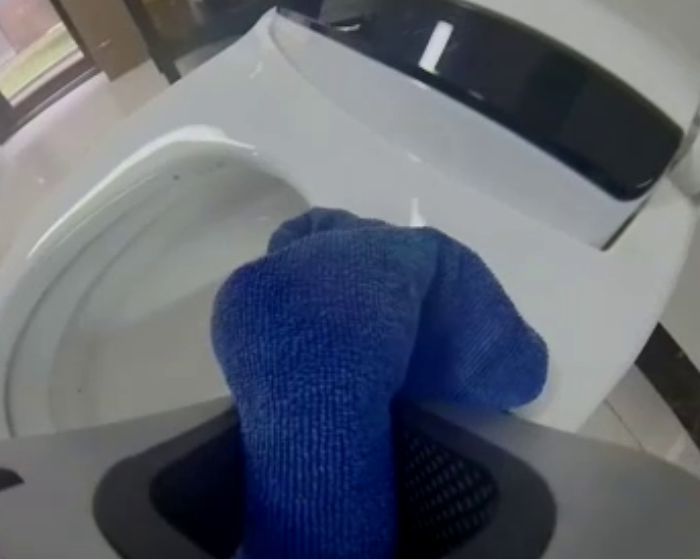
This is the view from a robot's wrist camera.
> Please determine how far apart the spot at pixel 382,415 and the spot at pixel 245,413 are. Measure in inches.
In the real scene, the spot at pixel 382,415 and the spot at pixel 245,413 are separated by 1.4 inches, point to point.
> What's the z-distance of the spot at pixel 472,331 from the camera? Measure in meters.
Along the camera's viewing axis, the spot at pixel 472,331 is 0.097 meters out.
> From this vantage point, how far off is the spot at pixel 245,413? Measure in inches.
From the lens, the spot at pixel 245,413 is about 3.1 inches away.
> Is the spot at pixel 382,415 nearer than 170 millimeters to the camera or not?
yes
